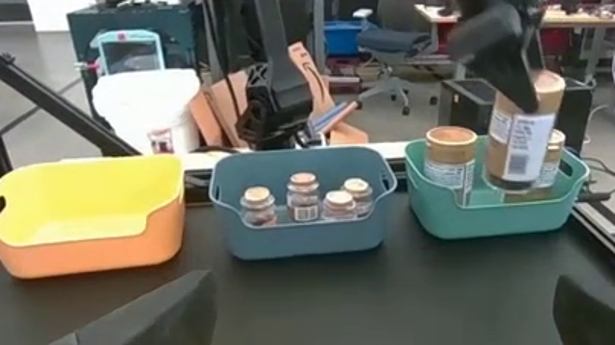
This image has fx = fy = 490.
Prompt: To keep the tan-lidded jar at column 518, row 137 in the shot while discarding one half, right or left, which half goes?
Response: left

Prompt: To nudge the tan-lidded jar with the gripper, which way should the gripper head, left or right, from the camera's view?
Response: right

